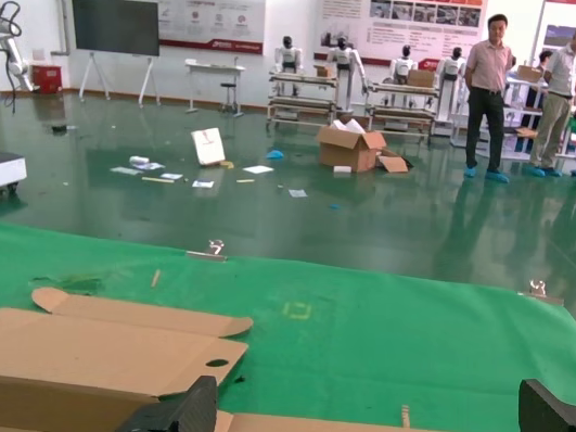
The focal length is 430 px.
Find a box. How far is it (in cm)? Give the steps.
Position in the image: (342, 149)
Edges: (320, 146), (376, 152)
Span in the image = √((376 − 320)² + (152 − 146)²) = 56 px
Physical span ≈ 58.5 cm
Depth = focal length × physical span ÷ span in the image = 430 × 58.5 ÷ 56 = 449.2 cm
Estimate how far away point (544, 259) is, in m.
2.788
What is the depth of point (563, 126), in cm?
430.3
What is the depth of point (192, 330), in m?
0.557
